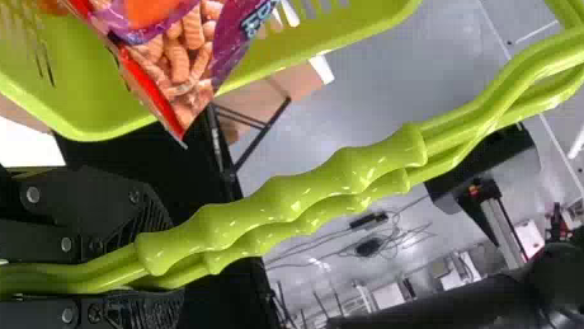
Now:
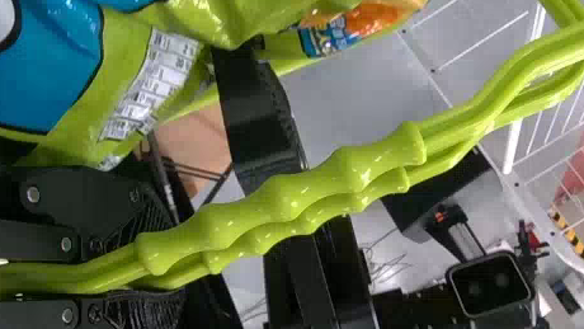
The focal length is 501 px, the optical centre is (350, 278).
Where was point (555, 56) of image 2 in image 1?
moved
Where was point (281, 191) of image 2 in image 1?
moved
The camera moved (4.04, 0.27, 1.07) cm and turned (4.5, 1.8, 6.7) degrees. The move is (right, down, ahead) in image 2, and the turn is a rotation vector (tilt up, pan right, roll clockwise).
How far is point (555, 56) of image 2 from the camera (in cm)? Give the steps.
Same point in image 1: it moved, so can't triangulate
Depth by eye ≈ 14.2 cm
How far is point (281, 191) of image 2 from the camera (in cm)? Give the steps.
Same point in image 1: it moved, so can't triangulate
Depth by eye ≈ 13.3 cm
